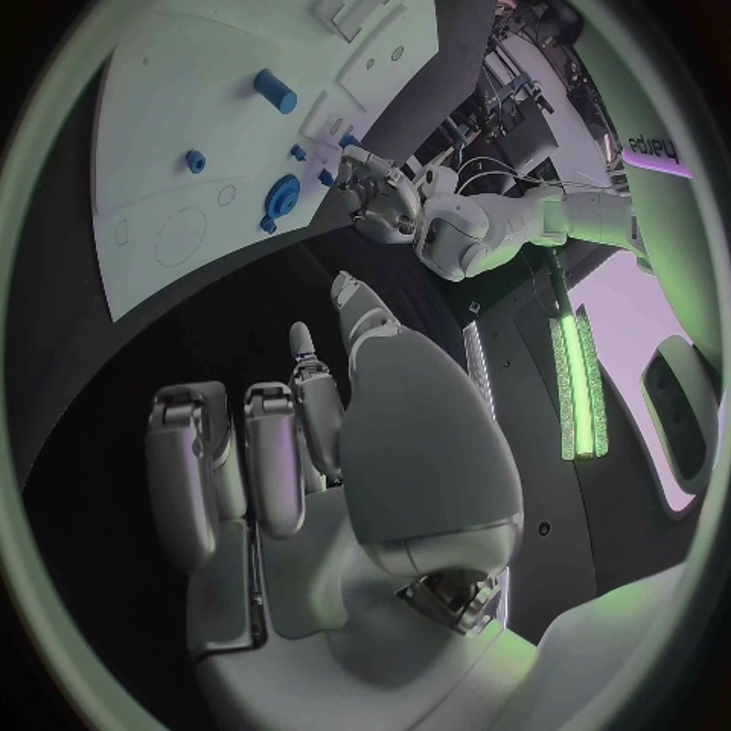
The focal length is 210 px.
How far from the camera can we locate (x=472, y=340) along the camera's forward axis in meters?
2.482

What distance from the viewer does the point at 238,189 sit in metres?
0.179

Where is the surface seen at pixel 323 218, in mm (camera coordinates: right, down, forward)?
(-92, -302, 472)

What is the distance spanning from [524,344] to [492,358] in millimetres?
380

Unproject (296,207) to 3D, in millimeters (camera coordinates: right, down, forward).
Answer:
(-114, -227, 319)

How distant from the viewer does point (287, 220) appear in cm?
32.6

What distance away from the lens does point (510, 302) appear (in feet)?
7.424

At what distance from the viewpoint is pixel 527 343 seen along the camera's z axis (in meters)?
1.650

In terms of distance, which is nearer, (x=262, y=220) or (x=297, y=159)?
(x=297, y=159)

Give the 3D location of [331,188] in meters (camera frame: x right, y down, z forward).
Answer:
(-0.061, -0.306, 0.378)

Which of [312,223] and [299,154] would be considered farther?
[312,223]

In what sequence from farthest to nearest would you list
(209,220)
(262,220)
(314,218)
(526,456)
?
(526,456), (314,218), (262,220), (209,220)

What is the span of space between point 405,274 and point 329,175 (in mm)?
1795

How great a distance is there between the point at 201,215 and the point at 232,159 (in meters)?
0.058

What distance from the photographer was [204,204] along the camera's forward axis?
15.2cm

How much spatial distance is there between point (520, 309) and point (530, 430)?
142.7 cm

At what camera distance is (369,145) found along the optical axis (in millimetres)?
328

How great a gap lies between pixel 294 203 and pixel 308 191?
6.1cm

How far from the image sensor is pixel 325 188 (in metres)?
0.342

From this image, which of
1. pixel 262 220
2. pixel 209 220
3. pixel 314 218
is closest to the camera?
pixel 209 220

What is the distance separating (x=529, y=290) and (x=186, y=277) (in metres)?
3.150

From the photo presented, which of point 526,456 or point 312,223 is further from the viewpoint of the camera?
point 526,456

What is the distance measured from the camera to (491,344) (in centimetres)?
212.1
